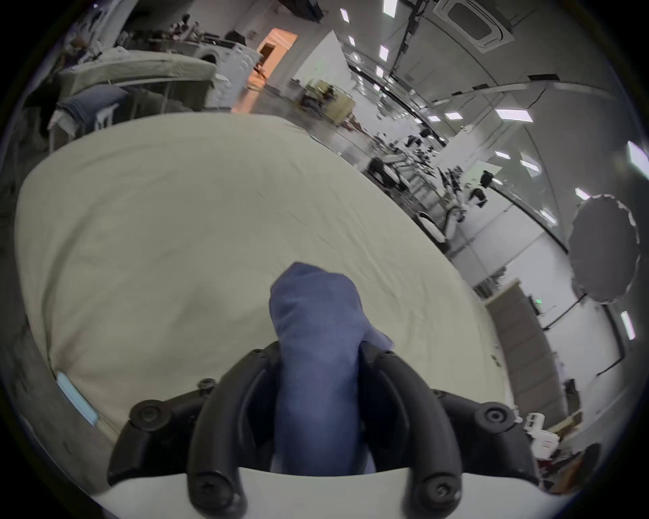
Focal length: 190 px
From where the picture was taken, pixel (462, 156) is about 169.1 in away.
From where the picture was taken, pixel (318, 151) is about 29.2 in away.
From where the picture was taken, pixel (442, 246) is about 97.0 in away.
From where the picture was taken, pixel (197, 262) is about 7.3 in away.
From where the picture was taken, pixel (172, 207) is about 7.9 in away.
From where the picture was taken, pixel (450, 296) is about 25.2 in away.
